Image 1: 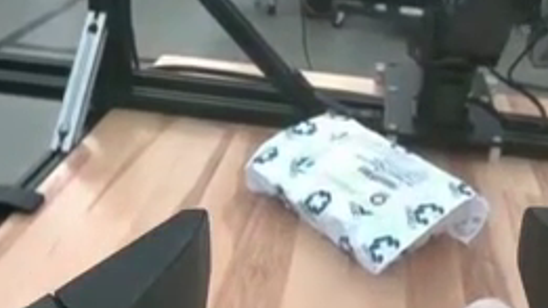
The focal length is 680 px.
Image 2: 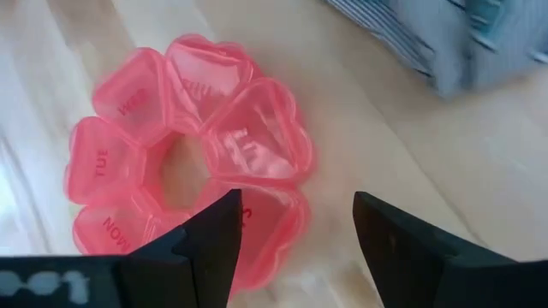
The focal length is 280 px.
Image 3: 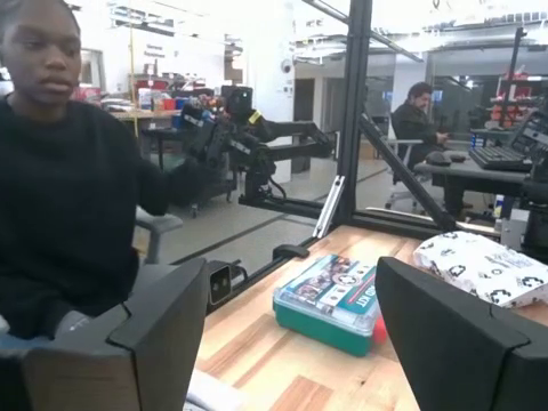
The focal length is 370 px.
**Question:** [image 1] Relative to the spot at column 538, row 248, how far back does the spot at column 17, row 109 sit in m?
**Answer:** 2.567 m

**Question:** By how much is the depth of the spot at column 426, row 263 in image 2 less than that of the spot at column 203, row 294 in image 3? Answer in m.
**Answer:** 0.033 m

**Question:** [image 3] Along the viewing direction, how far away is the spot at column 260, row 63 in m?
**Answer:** 4.290 m

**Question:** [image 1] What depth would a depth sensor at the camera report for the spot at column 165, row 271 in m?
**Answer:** 0.083 m

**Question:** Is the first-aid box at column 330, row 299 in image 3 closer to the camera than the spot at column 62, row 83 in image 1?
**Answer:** yes

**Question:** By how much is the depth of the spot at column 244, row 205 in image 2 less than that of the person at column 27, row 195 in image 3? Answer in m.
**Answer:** 0.447 m

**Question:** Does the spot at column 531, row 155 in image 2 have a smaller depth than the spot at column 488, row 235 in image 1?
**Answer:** yes

